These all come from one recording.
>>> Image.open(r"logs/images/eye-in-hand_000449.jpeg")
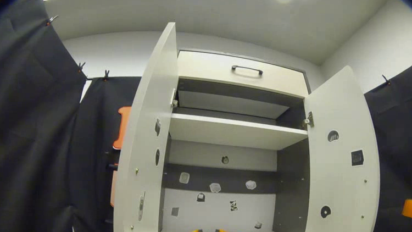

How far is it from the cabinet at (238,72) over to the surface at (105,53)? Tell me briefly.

About 178.6 centimeters apart.

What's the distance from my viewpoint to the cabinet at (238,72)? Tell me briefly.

Close to 61.2 centimeters.

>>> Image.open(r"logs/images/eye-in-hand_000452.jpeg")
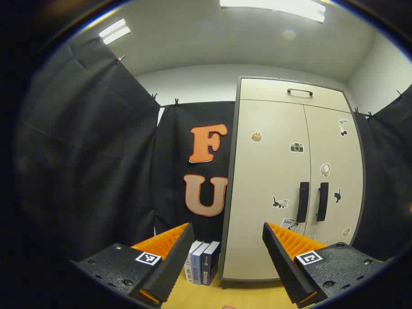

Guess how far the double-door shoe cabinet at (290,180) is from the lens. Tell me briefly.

It's about 38.7 centimeters away.

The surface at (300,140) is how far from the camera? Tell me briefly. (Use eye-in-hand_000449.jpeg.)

About 60.1 centimeters from the camera.

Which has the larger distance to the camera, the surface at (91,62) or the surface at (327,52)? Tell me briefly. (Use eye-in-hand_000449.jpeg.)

The surface at (327,52) is farther.

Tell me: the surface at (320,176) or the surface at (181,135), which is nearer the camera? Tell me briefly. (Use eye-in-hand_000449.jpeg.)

The surface at (320,176), it seems.

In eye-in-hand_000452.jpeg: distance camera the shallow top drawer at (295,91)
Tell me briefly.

Its depth is about 46.0 centimeters.

